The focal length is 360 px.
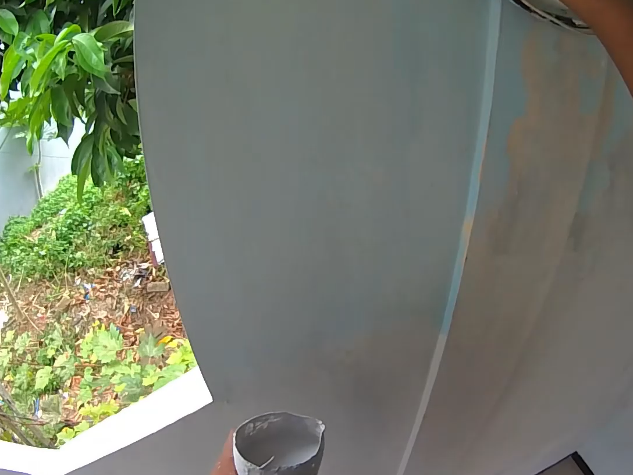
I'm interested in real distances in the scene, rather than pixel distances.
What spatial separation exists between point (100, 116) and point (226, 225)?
1.095 m

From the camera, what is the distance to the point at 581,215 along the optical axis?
21.56 inches

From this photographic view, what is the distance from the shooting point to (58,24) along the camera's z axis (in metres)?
1.342

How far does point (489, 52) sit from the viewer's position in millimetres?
366

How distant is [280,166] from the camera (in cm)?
39.8

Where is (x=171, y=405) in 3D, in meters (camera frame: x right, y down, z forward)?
(-0.302, 0.336, 0.628)

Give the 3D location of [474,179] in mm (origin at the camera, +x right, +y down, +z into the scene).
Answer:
(214, -80, 451)

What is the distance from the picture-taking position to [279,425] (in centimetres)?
35.3

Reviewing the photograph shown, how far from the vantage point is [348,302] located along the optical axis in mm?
530

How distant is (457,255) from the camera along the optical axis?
51.8 cm

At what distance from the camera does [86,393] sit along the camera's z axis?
101.7 cm

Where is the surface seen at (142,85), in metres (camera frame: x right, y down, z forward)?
(-0.186, -0.156, 0.319)

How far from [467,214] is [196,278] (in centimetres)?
38.3

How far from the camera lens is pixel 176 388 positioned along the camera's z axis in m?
0.675

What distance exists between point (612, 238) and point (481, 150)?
507 millimetres

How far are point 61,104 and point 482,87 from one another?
1297 mm
